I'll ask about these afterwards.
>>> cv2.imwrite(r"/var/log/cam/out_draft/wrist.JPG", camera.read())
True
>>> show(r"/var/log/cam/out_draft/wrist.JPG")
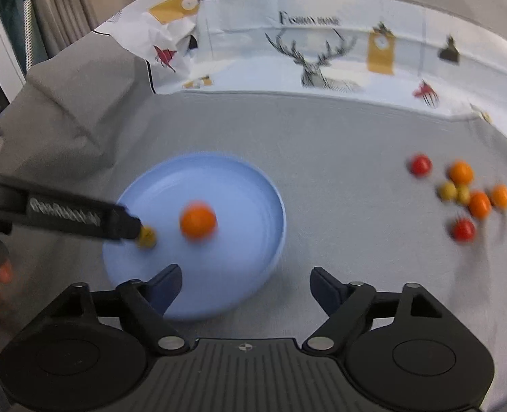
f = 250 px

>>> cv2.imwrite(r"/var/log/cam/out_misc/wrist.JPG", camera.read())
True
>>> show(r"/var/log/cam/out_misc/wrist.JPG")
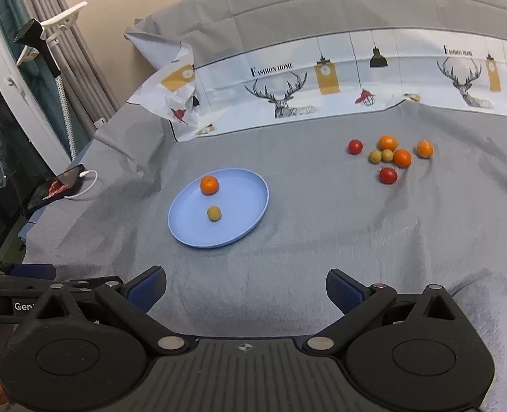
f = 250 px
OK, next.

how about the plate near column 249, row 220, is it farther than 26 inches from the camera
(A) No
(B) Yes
A
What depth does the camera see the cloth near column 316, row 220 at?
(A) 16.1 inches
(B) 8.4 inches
A
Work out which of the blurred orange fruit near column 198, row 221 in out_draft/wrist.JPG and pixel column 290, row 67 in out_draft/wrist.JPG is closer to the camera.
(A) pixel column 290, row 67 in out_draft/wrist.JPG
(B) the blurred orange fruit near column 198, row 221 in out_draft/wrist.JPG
B
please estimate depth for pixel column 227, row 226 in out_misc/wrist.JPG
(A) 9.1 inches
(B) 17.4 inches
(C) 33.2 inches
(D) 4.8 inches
B
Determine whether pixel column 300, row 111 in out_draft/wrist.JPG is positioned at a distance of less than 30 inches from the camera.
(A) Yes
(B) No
A
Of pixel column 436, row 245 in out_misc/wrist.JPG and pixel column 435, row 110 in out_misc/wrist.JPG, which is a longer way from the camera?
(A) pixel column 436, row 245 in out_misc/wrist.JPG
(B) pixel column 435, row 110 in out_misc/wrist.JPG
B
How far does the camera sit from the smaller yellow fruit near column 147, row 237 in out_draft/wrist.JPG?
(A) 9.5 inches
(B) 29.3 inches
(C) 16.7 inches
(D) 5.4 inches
A
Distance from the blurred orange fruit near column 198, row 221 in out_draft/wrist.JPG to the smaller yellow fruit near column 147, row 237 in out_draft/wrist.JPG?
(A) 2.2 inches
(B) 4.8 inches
A
